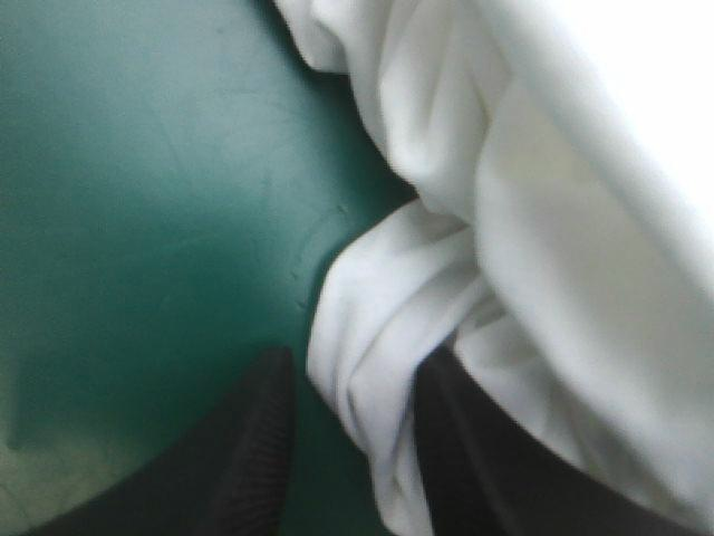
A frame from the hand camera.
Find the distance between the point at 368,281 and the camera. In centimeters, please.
The camera is 11 centimeters from the point at 368,281.
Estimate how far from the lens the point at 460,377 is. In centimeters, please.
Depth: 10 centimeters.
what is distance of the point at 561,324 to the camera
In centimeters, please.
The point at 561,324 sits about 8 centimeters away.
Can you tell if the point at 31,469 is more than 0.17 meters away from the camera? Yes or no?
No
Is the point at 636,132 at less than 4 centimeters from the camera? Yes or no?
No
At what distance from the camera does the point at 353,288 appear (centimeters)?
Roughly 11 centimeters.
